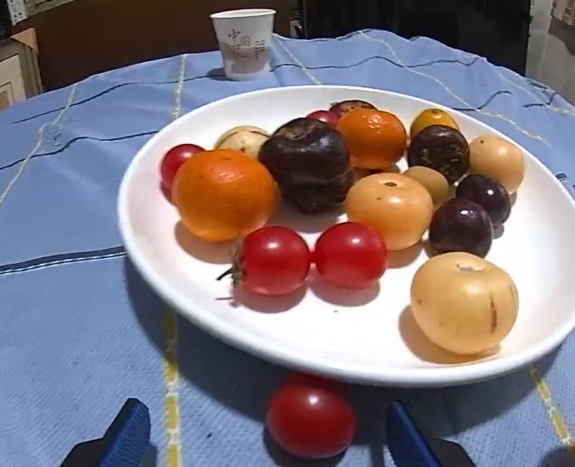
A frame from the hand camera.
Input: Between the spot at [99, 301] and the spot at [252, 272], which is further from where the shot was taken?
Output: spot at [99, 301]
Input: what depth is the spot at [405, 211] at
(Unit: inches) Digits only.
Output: 6.8
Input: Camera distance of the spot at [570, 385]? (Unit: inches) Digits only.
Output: 5.3
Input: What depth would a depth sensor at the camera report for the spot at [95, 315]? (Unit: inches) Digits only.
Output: 6.6
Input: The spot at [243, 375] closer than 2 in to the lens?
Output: No.
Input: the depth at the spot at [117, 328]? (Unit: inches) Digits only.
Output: 6.4
